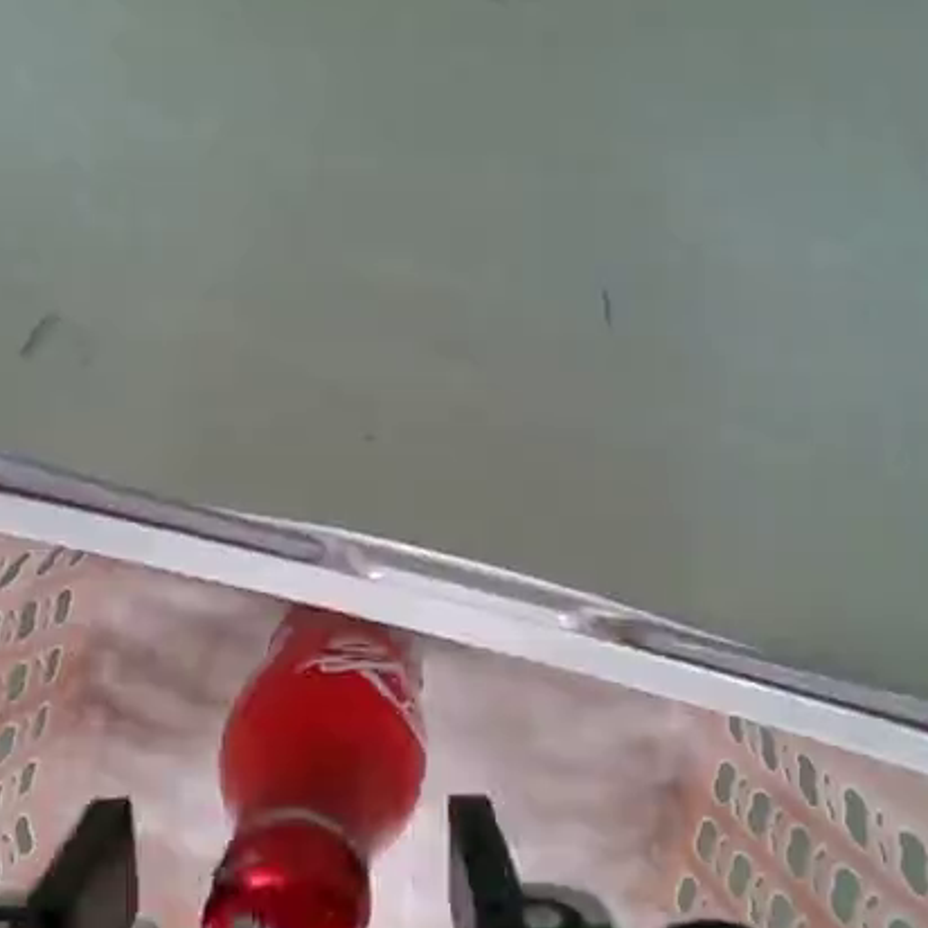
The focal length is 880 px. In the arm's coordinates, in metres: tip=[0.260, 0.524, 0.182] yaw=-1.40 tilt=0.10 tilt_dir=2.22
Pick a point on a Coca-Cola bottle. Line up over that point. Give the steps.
Coca-Cola bottle: pixel (309, 787)
Spot straight below the gripper: (302, 807)
Offset right in the picture: about -0.001 m
Offset up in the picture: about -0.005 m (measured in the arm's xy plane; from this camera angle, the point appears above the landing spot)
Picture right, in the arm's axes = (cos(yaw), sin(yaw)) = (cos(-1.40), sin(-1.40)) = (0.170, -0.985)
Picture up, in the arm's axes = (-sin(yaw), cos(yaw)) = (0.985, 0.170)
Move = offset right * picture right + offset up * picture up = -0.001 * (0.170, -0.985) + (-0.005) * (0.985, 0.170) = (-0.005, 0.000) m
Goal = tip + move = (0.260, 0.524) + (-0.005, 0.000) = (0.255, 0.524) m
Distance to move = sqrt((-0.005)^2 + 0.000^2) = 0.005 m
Lined up before the move (within 0.02 m)? 0.005 < 0.02, so yes
